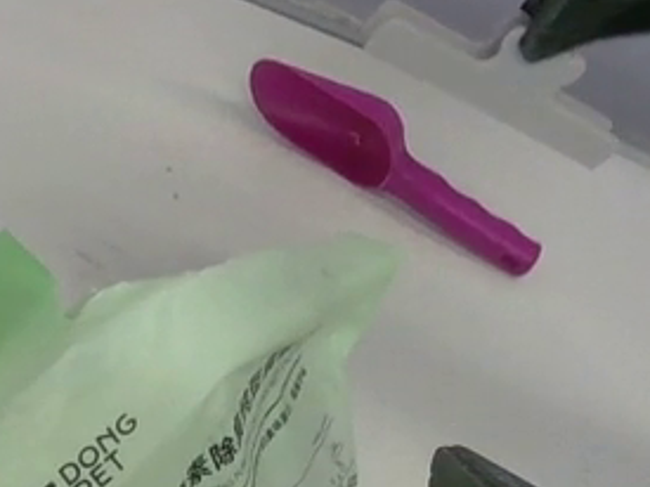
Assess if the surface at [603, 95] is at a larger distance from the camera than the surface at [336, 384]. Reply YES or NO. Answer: YES
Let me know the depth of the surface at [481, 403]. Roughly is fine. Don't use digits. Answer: five hundred eighty-nine millimetres
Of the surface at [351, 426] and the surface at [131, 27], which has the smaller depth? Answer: the surface at [351, 426]
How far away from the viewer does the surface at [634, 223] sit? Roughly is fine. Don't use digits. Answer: seven hundred one millimetres
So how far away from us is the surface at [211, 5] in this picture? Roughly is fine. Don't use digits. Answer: seven hundred forty-eight millimetres
